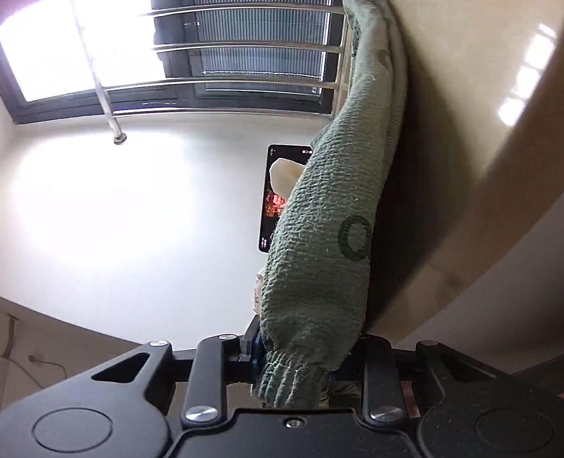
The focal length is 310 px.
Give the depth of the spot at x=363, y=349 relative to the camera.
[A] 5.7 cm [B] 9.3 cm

B

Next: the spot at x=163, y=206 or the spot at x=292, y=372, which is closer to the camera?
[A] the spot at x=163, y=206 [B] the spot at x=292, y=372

B

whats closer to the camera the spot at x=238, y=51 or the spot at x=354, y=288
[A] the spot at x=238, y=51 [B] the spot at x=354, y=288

B

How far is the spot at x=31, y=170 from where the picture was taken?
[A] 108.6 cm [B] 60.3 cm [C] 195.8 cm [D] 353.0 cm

A

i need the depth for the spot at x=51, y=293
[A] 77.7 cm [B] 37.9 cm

A

